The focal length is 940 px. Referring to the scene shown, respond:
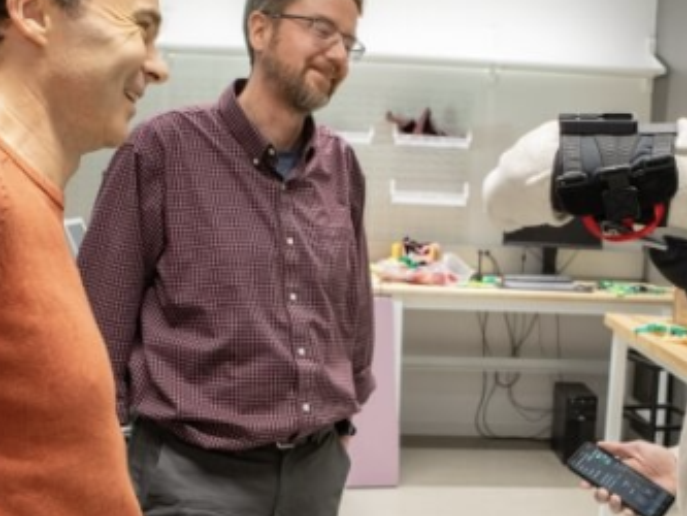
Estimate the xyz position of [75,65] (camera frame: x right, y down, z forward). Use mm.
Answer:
(-254, -183, 930)

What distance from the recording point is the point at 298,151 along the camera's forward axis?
188cm

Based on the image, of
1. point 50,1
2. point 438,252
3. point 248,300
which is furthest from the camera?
point 438,252

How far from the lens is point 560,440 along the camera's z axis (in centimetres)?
482

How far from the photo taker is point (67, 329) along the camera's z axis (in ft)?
2.71

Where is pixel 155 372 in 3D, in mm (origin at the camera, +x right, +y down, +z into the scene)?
(-329, 203, 1691)

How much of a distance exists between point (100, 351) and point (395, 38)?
4255 millimetres

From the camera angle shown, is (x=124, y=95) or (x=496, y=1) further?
(x=496, y=1)

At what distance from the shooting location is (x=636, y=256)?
5030 mm

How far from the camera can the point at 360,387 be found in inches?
77.5

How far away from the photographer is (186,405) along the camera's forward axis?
1.66 metres

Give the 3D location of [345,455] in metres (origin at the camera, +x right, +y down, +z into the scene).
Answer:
(0.01, 0.40, 1.89)

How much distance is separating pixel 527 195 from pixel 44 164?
46cm

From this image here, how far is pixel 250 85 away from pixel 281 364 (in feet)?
1.84

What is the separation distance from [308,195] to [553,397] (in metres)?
3.57

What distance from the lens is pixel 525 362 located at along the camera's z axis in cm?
496

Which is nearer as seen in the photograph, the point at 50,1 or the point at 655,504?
the point at 50,1

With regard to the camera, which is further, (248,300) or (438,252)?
(438,252)

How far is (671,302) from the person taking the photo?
437cm

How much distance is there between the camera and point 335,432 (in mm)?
1861

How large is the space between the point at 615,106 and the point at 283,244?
3.78 metres

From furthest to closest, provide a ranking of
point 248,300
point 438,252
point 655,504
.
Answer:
point 438,252, point 248,300, point 655,504

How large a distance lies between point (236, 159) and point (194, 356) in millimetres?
371
